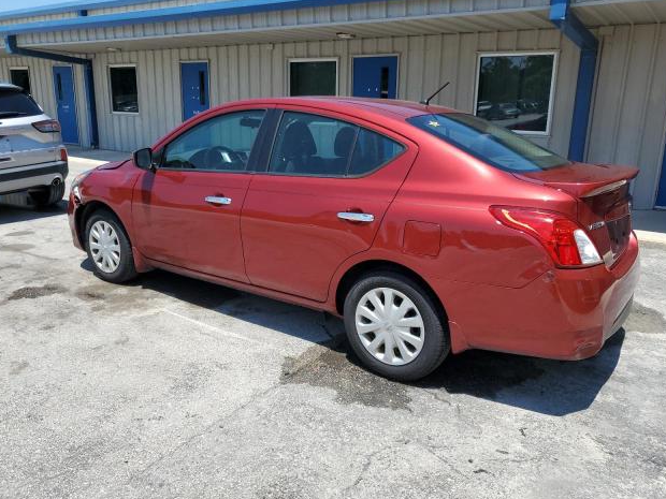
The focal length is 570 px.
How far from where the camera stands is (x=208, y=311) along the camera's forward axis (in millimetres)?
4535

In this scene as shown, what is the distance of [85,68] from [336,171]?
1409 cm

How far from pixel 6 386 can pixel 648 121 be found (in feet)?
27.7

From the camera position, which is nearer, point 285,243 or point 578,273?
point 578,273

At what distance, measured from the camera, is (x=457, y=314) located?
308 cm

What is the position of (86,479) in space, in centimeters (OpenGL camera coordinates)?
(-110, -102, -255)

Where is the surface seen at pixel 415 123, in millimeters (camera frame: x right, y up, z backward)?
(493, 753, -3412)

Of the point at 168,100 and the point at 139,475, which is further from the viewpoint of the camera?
the point at 168,100

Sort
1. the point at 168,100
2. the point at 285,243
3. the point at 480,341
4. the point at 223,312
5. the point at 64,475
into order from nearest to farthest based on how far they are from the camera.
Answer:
the point at 64,475 < the point at 480,341 < the point at 285,243 < the point at 223,312 < the point at 168,100

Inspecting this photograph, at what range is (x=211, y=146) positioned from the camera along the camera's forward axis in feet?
14.1

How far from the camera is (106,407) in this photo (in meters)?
3.14

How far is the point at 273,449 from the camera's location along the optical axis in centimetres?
277

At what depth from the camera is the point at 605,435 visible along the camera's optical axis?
2907 mm

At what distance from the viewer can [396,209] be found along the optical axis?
3206 millimetres

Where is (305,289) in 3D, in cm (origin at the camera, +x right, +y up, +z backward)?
(-18, -26, -375)

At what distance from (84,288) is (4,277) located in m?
0.94

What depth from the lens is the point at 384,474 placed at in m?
2.59

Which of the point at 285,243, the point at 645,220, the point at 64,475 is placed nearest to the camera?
the point at 64,475

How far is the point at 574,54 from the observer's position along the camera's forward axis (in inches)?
333

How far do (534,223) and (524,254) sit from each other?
0.16 meters

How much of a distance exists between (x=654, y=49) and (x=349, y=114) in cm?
644

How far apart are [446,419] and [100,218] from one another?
3521 mm
